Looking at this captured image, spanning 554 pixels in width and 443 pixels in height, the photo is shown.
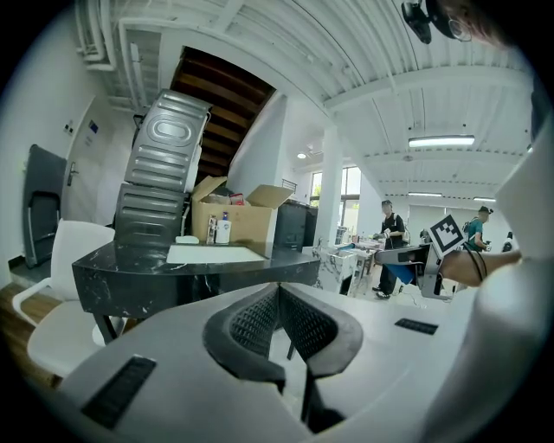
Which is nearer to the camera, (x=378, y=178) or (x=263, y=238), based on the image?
(x=263, y=238)

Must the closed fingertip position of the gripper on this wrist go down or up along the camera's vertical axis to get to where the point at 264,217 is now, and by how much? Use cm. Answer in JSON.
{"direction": "up", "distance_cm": 8.0}

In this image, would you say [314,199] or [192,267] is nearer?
[192,267]

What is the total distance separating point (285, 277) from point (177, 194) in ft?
3.21

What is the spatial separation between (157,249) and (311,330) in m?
0.67

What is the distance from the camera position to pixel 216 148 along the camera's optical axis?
6.569 ft

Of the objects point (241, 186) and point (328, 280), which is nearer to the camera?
point (328, 280)

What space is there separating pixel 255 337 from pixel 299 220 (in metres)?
1.79

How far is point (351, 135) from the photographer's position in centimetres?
225.3

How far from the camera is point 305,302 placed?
0.249 ft

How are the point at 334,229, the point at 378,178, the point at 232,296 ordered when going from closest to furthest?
1. the point at 232,296
2. the point at 334,229
3. the point at 378,178

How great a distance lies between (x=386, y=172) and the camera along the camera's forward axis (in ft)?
10.55

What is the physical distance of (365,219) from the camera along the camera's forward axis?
4.86 meters

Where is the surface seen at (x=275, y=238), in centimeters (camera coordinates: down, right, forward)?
(22.5, -2.2, 166.7)

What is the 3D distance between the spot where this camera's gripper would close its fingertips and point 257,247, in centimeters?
75.8

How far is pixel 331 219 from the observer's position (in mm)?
1749

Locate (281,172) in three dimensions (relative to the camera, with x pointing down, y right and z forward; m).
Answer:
(-0.549, 0.050, 1.432)

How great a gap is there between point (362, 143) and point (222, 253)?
3.42 m

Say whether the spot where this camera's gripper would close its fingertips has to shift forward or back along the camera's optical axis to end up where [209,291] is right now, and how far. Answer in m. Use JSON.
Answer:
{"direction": "forward", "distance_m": 0.250}

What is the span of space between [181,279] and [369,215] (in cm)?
615.8

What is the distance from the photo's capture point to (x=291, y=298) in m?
0.09

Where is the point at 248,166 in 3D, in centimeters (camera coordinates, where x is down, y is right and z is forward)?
(-88.5, -47.7, 200.8)

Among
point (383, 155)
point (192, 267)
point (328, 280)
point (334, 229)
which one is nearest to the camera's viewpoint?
point (192, 267)

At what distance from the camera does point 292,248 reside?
5.703ft

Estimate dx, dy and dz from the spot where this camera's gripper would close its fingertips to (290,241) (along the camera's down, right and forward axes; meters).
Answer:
(0.225, 0.165, 1.607)

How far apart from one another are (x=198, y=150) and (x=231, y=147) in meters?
1.33

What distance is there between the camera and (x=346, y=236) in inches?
74.22
